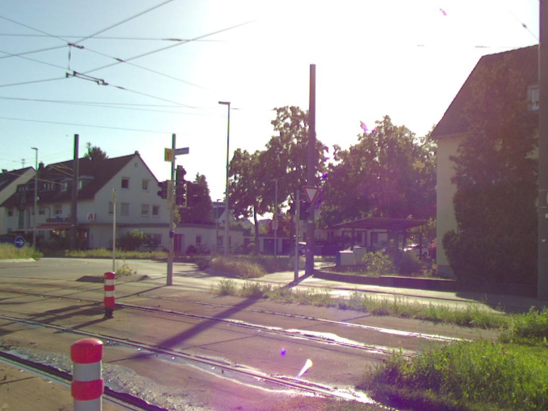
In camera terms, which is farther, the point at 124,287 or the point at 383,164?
the point at 383,164

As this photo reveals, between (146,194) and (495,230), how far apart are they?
47.9 m

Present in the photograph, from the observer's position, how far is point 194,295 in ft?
43.5

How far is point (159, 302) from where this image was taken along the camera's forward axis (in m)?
12.0

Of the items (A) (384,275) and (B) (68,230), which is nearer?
(A) (384,275)

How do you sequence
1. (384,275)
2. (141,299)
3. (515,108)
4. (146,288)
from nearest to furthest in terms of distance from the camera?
(141,299)
(146,288)
(515,108)
(384,275)

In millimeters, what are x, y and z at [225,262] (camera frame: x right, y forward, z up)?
(-2146, 23513, -2532)

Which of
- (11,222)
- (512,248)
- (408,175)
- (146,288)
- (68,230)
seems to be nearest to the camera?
(146,288)

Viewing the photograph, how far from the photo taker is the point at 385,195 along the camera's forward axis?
45183 mm

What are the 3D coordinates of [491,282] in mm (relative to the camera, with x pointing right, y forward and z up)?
(7347, 16884, -2512)

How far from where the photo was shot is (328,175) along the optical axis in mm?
46614

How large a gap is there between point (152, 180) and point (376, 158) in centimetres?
2637

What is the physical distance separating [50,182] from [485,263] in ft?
196

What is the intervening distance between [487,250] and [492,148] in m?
3.48

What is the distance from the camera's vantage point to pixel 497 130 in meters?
17.8

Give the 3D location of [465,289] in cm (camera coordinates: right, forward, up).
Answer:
(636, 1661, -269)

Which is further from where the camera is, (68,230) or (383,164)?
(68,230)

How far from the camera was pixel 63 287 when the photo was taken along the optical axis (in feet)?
50.3

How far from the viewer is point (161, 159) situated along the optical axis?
50.2ft

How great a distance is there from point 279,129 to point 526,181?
31554 millimetres

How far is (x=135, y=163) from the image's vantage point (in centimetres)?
5913

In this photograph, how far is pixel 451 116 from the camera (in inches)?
958

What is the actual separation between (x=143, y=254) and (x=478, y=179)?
32865mm
